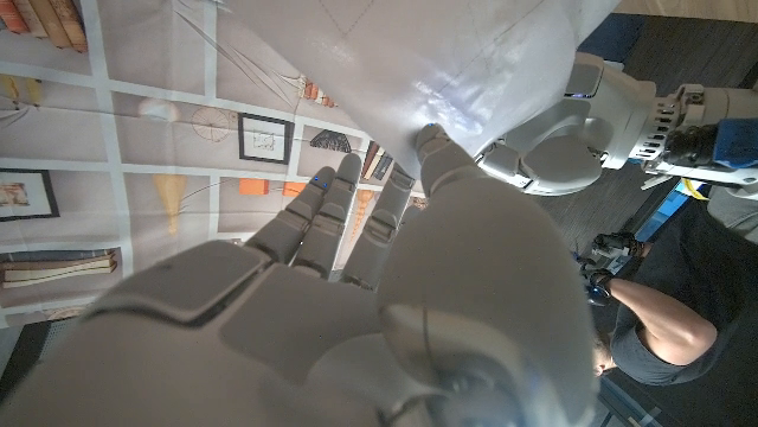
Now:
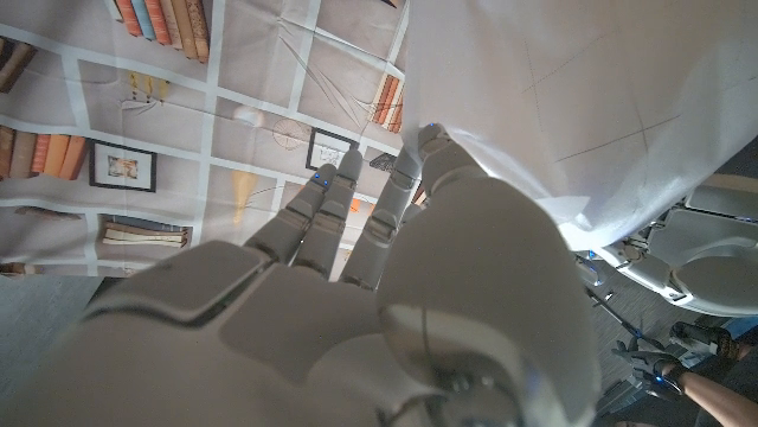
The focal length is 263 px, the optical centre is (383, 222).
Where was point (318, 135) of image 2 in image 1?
[246, 121]
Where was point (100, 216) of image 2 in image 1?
out of view
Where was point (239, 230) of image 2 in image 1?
[178, 240]
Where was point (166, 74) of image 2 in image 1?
[33, 70]
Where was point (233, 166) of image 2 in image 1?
[153, 170]
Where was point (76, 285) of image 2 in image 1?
out of view
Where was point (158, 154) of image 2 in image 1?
[50, 171]
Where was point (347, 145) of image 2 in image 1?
[281, 127]
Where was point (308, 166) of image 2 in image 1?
[243, 157]
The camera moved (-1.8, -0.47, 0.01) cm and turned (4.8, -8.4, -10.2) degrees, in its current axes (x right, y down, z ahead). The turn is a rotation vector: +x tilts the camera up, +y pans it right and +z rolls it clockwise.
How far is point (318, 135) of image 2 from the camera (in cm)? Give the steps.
In image 1: (246, 121)
Lens distortion: small
With the camera's turn undone = (246, 121) rotated by (-4.8, 8.4, 10.2) degrees = (311, 133)
Disparity in x = 311 - 318 = -7 px, too small to triangulate
Estimated depth ≈ 61.3 cm
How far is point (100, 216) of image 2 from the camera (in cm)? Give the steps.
In image 1: out of view, so can't triangulate
Estimated depth ≈ 58.5 cm
